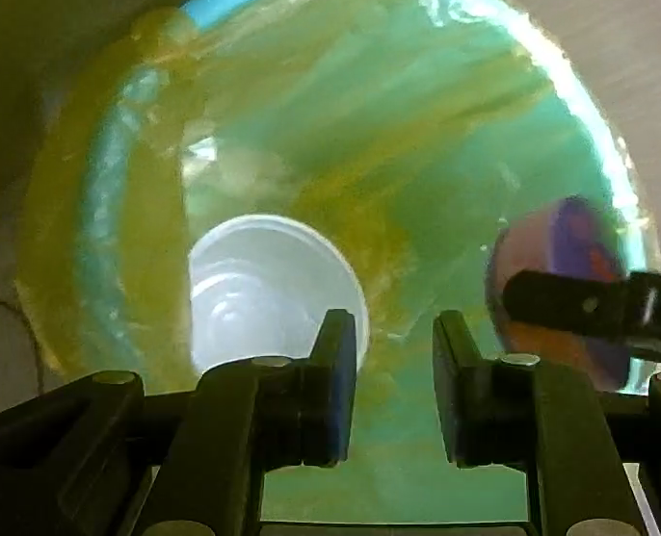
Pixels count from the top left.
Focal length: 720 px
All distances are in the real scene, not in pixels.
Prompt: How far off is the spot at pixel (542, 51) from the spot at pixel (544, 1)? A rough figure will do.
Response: I'd say 2 inches.

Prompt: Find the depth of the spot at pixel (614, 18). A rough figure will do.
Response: Approximately 15 inches.

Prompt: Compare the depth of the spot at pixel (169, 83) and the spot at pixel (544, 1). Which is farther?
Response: That would be the spot at pixel (544, 1).

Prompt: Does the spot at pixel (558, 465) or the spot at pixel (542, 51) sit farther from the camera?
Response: The spot at pixel (542, 51) lies farther out.

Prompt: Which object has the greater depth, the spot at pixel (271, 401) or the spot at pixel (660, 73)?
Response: Probably the spot at pixel (660, 73).

